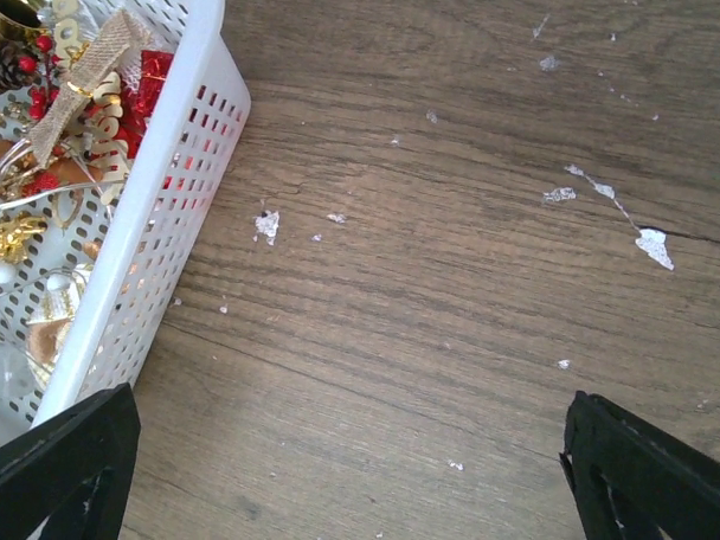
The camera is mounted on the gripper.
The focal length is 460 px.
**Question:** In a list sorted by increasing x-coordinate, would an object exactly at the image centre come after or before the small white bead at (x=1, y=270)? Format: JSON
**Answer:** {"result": "after"}

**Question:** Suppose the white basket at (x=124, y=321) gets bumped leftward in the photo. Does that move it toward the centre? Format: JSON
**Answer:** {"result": "no"}

